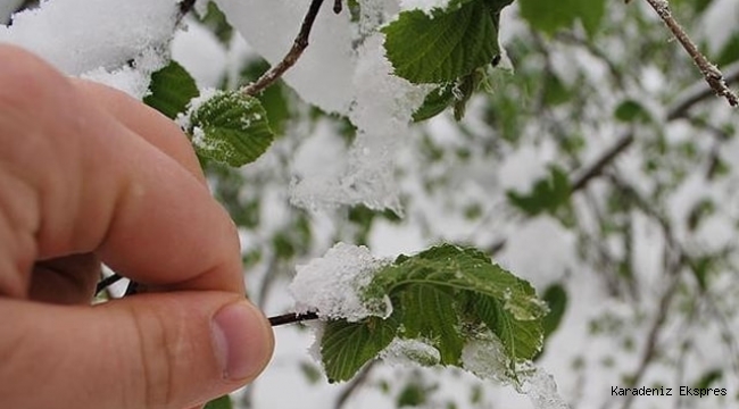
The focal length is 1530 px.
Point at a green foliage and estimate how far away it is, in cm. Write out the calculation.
Location: (440, 310)
Edge pixels: (326, 331), (533, 294)
Apparent size = √((533 − 326)² + (331 − 294)²) = 210 px
Actual size ≈ 4.7 cm
Depth = focal length × actual size / apparent size = 1530 × 4.7 / 210 = 34.2 cm
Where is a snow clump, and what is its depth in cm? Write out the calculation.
Location: (338, 284)
Edge pixels: (290, 291), (387, 263)
Apparent size = √((387 − 290)² + (291 − 263)²) = 101 px
Actual size ≈ 2.3 cm
Depth = focal length × actual size / apparent size = 1530 × 2.3 / 101 = 34.8 cm
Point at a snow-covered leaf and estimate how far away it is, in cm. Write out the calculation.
Location: (230, 128)
Edge pixels: (190, 118), (273, 139)
Apparent size = √((273 − 190)² + (139 − 118)²) = 86 px
Actual size ≈ 2.1 cm
Depth = focal length × actual size / apparent size = 1530 × 2.1 / 86 = 37.4 cm
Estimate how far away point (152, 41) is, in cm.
38.9
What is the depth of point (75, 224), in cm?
27.6
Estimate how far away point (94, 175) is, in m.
0.274
